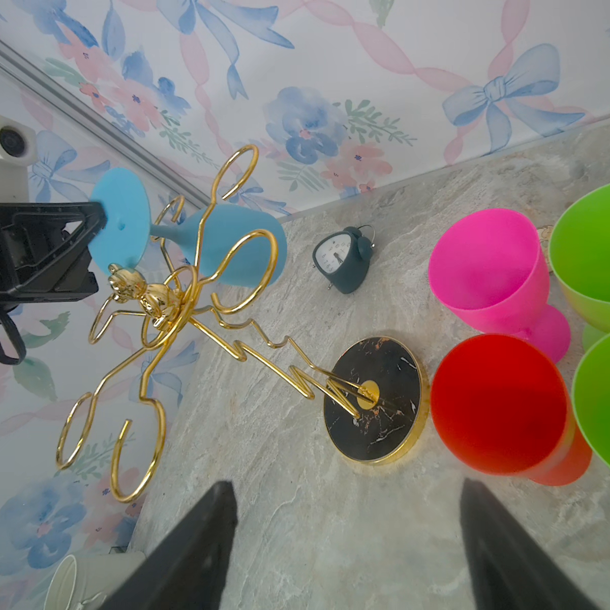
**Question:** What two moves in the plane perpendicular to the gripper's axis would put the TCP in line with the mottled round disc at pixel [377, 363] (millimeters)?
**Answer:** right 46 millimetres, then down 184 millimetres

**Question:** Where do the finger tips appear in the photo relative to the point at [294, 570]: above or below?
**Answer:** above

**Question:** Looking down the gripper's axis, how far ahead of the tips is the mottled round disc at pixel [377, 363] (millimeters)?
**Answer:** 315 millimetres

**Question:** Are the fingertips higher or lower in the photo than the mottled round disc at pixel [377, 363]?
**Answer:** lower

